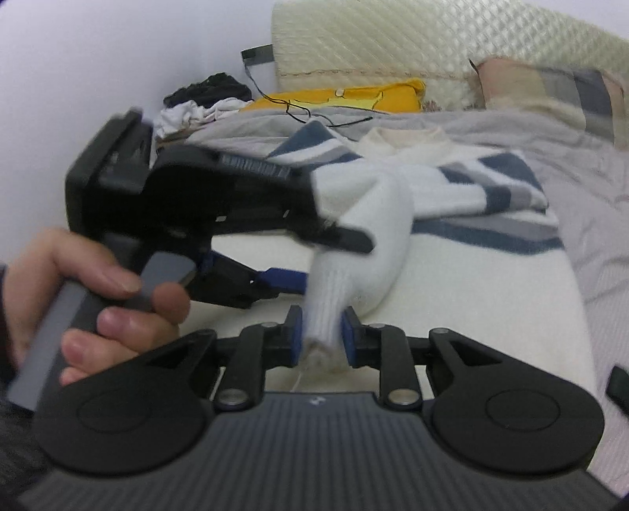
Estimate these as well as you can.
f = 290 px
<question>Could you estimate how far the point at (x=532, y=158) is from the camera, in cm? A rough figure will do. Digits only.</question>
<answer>48</answer>
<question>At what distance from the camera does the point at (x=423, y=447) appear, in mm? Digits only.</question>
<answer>40</answer>
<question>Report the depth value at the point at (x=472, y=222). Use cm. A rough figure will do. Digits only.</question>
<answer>30</answer>
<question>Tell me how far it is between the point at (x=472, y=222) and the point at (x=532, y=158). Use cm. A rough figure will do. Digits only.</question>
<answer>38</answer>
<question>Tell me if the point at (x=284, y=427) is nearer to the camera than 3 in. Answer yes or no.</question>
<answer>Yes</answer>
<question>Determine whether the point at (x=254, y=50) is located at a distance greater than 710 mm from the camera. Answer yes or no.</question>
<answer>Yes</answer>
